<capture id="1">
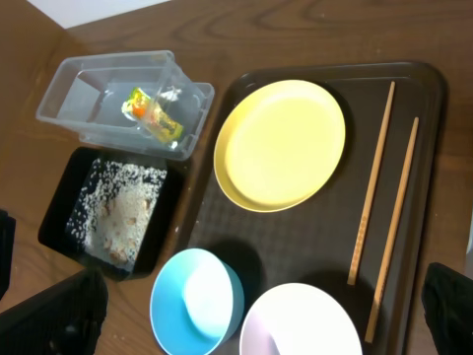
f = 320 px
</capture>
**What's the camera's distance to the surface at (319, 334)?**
0.319 m.

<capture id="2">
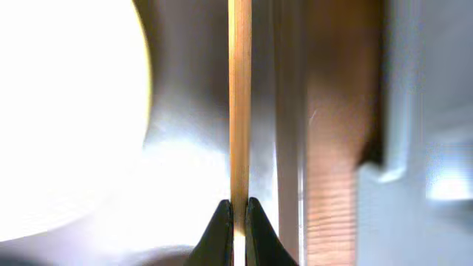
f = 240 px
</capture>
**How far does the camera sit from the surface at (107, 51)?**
0.136 m.

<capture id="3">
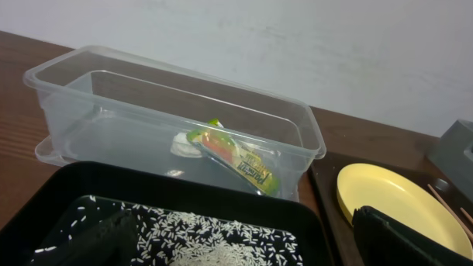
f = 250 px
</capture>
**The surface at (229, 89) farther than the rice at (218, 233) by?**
0.095 m.

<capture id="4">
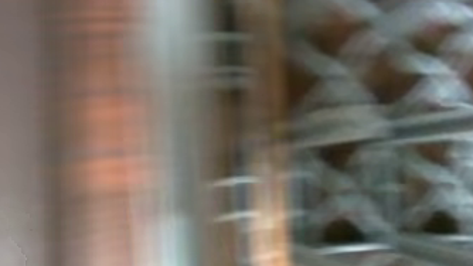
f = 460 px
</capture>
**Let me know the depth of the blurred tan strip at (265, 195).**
0.221 m.

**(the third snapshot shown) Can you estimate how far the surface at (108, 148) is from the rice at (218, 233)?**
0.152 m.

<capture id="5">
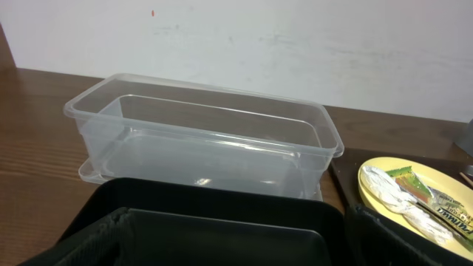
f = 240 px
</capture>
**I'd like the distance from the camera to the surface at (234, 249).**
0.253 m.

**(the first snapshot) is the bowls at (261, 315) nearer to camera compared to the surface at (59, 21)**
Yes.

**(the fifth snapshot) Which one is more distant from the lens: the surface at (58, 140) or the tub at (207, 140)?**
The surface at (58, 140).

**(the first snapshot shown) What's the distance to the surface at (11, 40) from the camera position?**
0.888 m.

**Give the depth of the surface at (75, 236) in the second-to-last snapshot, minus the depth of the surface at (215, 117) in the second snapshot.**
0.059 m.

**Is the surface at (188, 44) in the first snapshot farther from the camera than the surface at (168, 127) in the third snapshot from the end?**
Yes.

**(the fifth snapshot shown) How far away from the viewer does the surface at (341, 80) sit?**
0.584 m.

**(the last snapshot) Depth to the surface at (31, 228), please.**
0.248 m.

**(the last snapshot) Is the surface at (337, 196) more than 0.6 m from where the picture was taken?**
No.

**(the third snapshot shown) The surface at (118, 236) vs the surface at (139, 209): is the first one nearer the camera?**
Yes.

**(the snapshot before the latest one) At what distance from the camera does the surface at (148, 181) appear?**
0.217 m.

